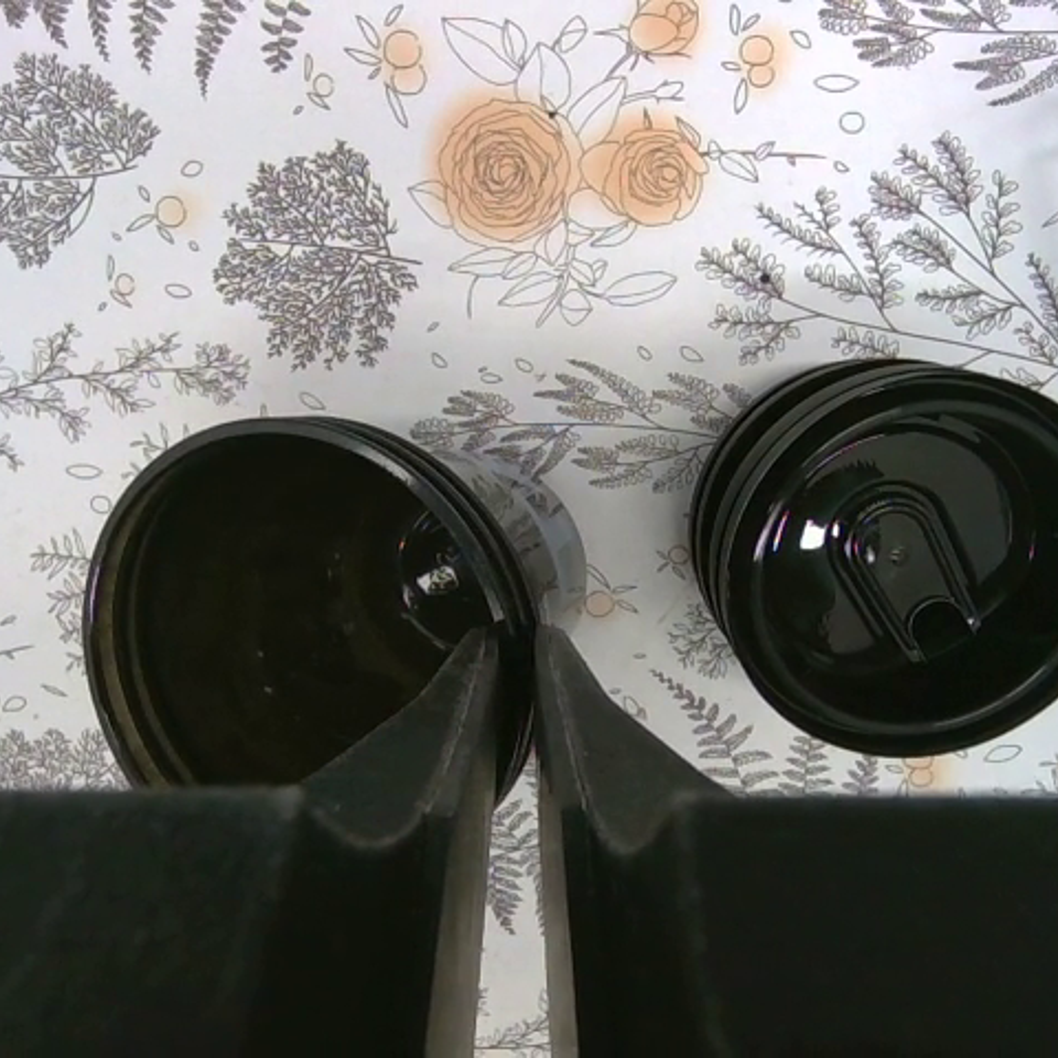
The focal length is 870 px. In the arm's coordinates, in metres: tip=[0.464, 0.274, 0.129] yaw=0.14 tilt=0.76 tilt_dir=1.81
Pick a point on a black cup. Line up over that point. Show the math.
Black cup: pixel (911, 538)
Spot straight below the gripper: (515, 650)
Offset right in the picture ~ 0.088 m
Offset up in the picture ~ 0.013 m
Picture right, in the arm's axes = (cos(yaw), sin(yaw)) = (cos(0.14), sin(0.14)) = (0.990, 0.140)
Picture up, in the arm's axes = (-sin(yaw), cos(yaw)) = (-0.140, 0.990)
Move = offset right * picture right + offset up * picture up = 0.088 * (0.990, 0.140) + 0.013 * (-0.140, 0.990) = (0.085, 0.025) m
New position = tip + move = (0.464, 0.274) + (0.085, 0.025) = (0.549, 0.299) m
Length of the move = sqrt(0.085**2 + 0.025**2) = 0.089 m
Lined up to begin with (within 0.02 m)? 0.089 >= 0.02, so no
